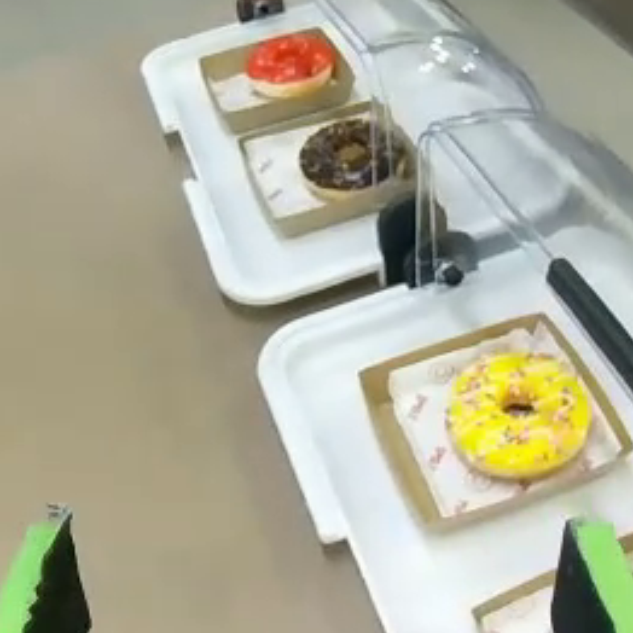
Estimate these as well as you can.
Q1. Answer down or up: on screen, which way is the yellow donut at (x=518, y=416) from the chocolate donut at (x=351, y=155)?
A1. down

Q2. If the robot picked up the yellow donut at (x=518, y=416), which horizontal direction would it need to carry it to reach the chocolate donut at (x=351, y=155)?
A2. left

Q3. Quick one: the yellow donut at (x=518, y=416) wider than 40 millimetres? (yes/no)
A3. yes

